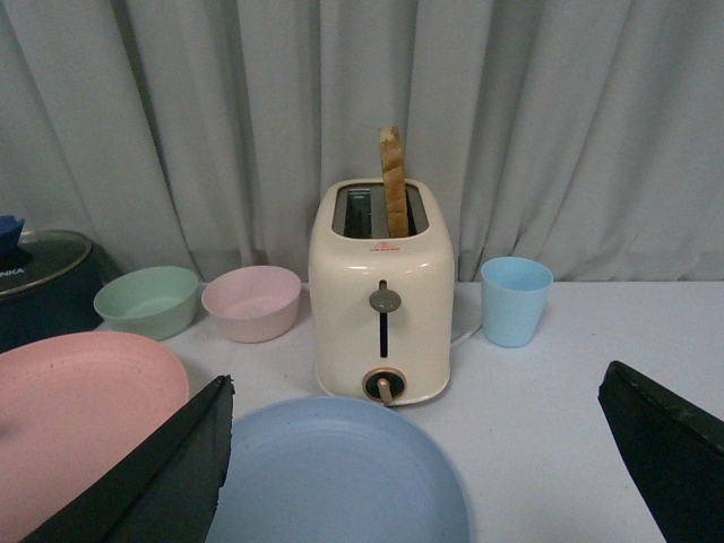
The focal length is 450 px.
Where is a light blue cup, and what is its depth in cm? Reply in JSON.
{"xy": [516, 300], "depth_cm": 46.4}
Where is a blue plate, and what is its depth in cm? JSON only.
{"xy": [339, 474], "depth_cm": 36.6}
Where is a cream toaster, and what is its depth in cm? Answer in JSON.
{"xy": [382, 307], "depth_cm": 34.1}
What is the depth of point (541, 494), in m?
0.35
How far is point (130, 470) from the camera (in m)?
0.07
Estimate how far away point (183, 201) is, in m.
0.56
